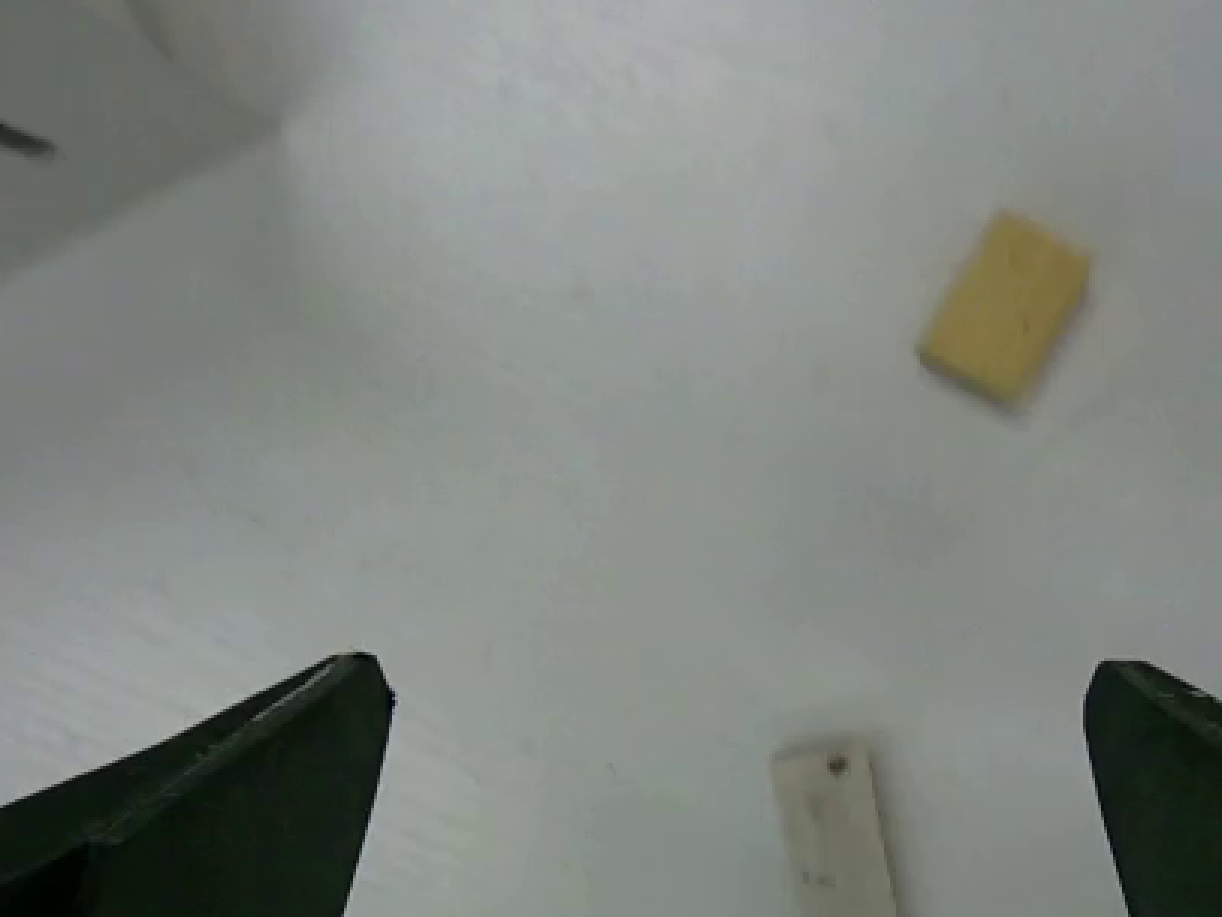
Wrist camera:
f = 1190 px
Toward the white eraser at (843, 870), the beige eraser at (1006, 300) must move in the image in this vertical direction: down.
For the white eraser at (843, 870) to be centred across the width of the image, it must move to the left.
the way the beige eraser at (1006, 300) has to move sideways to be horizontally centred in the shot: left.
